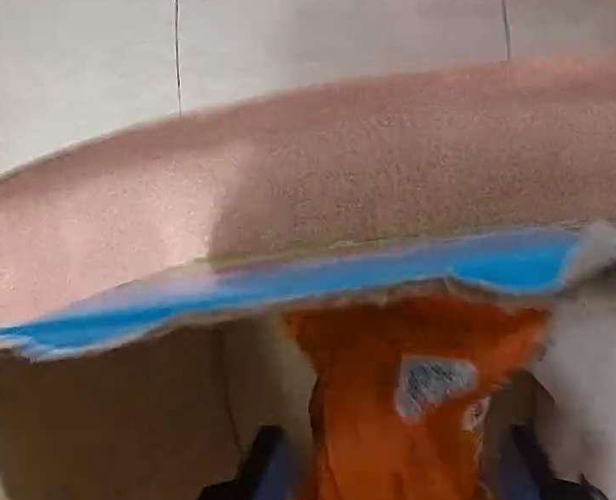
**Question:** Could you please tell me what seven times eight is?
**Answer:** Fifty-six

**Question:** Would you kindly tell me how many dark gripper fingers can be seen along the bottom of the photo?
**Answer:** There are two dark gripper fingers.

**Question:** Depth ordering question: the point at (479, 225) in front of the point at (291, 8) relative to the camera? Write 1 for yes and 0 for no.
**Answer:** 1

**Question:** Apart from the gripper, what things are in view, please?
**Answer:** Orange item, pinkish-brown curved object, blue strip, pale floor

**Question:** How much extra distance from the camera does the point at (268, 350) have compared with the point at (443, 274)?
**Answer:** Estimated 12.1 cm.

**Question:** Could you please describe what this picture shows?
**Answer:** A blurry close-up shows a crinkled orange item with a grey patch beneath a curved pinkish-brown surface with a bright blue strip, over a pale floor with thin dark lines.

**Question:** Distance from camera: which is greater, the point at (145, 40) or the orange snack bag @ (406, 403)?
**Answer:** The point at (145, 40).

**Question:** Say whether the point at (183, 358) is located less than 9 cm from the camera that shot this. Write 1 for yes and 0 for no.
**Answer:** 0

